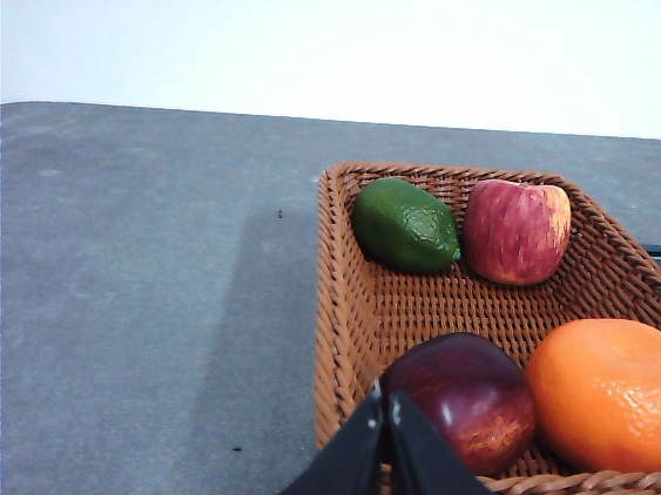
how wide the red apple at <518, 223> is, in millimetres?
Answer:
about 66 mm
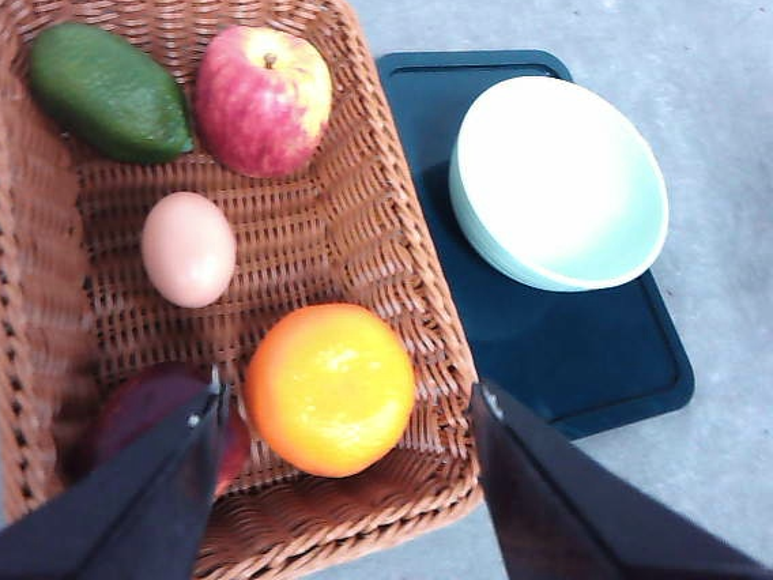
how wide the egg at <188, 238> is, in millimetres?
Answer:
about 43 mm
